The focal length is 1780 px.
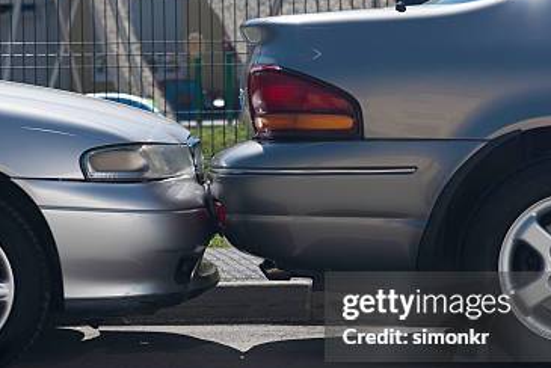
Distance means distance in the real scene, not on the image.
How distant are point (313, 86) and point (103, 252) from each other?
0.93 meters

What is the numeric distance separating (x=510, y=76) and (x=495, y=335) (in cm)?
92

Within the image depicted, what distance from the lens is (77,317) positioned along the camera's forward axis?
6.39 meters

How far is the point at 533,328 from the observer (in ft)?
20.3

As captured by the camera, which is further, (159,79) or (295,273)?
(159,79)

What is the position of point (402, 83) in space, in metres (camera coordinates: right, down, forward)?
(0.44, -0.35, 6.16)

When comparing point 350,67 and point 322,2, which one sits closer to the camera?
point 350,67

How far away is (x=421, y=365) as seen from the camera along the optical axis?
6630 millimetres

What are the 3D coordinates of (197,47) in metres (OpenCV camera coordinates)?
(-0.51, -0.88, 11.56)

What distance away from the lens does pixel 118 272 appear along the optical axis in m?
6.22

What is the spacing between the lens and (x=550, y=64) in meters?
6.15

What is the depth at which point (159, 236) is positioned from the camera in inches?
247

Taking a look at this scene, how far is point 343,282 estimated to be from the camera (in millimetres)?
6325

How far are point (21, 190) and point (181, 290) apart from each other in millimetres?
680

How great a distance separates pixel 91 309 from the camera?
6.25 metres

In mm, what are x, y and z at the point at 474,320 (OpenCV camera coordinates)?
(718, 492, 6437)

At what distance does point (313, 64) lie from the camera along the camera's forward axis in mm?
6211

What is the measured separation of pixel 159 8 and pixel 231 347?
519 cm

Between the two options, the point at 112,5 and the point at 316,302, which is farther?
the point at 112,5

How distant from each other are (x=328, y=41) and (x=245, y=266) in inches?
100

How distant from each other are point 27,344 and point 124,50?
5657 mm
